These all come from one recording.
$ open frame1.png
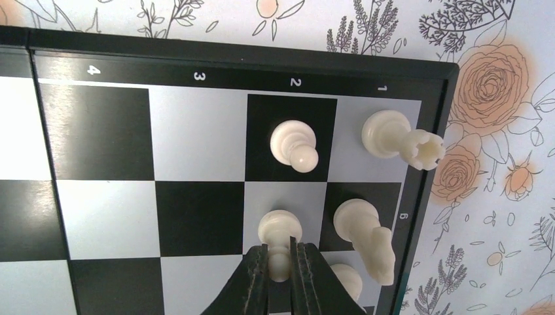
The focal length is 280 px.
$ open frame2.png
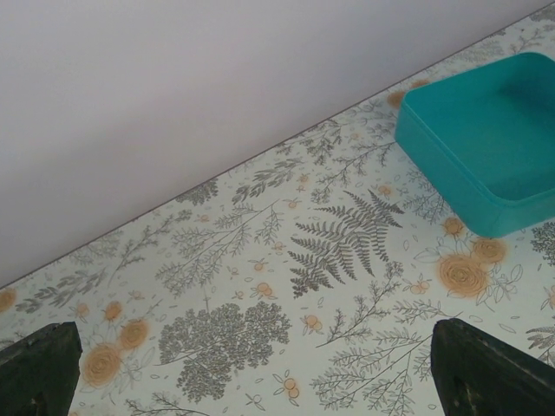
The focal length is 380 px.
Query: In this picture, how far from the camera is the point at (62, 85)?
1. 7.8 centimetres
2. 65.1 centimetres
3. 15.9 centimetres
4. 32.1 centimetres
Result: 4.
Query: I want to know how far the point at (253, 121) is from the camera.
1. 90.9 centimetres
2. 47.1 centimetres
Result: 2.
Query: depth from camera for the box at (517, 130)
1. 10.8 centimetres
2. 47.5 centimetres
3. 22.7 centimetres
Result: 2.
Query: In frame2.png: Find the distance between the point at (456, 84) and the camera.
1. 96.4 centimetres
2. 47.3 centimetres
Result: 2.
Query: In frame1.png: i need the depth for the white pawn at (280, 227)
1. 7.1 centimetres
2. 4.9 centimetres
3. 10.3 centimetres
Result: 3.
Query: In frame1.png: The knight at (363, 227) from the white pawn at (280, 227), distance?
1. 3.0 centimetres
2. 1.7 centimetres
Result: 1.
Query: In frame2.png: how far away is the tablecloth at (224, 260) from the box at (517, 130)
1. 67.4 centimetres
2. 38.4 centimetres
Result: 2.
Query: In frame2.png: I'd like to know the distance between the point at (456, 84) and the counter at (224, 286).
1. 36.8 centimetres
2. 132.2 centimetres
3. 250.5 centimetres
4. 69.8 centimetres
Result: 1.
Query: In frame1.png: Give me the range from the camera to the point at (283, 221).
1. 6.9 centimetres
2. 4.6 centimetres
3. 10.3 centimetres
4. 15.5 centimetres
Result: 3.
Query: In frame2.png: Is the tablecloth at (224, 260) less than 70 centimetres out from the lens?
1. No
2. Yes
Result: 2.
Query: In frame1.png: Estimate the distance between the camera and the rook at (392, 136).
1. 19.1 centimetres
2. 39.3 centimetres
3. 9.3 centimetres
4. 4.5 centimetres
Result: 3.
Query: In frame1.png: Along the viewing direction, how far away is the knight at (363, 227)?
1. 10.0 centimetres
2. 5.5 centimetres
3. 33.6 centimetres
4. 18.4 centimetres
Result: 1.
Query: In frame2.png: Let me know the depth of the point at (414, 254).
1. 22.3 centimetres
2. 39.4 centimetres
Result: 2.
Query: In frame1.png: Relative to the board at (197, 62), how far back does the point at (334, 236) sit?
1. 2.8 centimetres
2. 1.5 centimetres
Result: 1.
